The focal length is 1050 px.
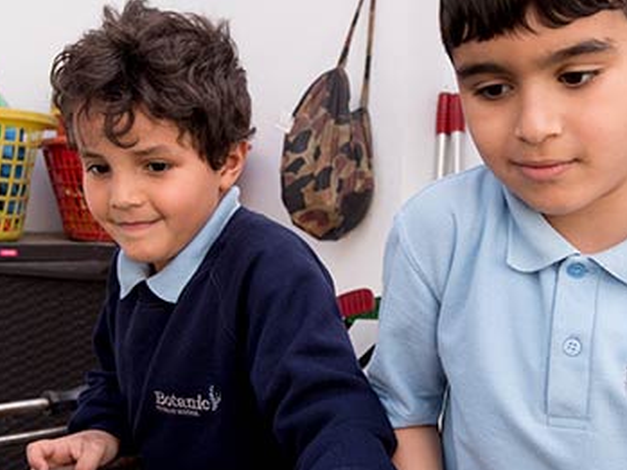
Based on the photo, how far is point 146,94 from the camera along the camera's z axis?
1.31 m

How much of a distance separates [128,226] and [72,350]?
1086 mm

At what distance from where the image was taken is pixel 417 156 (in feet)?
7.21

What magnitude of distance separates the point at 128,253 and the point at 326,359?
39cm

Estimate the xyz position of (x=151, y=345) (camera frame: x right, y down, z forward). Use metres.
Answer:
(-0.20, 0.14, 1.33)

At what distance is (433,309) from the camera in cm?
96

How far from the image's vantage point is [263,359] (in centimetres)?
114

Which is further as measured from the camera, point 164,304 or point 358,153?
point 358,153

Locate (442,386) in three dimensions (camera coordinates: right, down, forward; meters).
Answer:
(0.12, 0.15, 0.99)

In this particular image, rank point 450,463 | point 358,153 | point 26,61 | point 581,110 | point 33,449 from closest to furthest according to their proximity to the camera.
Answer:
point 581,110 → point 450,463 → point 33,449 → point 358,153 → point 26,61

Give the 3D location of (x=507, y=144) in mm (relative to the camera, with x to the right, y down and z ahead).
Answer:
(157, -74, 838)

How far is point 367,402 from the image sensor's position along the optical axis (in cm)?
100

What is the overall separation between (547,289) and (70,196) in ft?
5.70

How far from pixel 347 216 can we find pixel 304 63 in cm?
40

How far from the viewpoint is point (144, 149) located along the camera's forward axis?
1.33 m

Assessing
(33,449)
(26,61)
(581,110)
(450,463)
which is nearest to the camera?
(581,110)

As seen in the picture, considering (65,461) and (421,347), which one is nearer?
(421,347)

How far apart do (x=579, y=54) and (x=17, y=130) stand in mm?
1684

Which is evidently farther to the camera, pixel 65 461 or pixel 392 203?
pixel 392 203

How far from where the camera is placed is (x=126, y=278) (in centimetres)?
141

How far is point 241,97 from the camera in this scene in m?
1.44

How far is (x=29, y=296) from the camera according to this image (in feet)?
7.45

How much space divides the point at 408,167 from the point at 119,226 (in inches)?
38.4
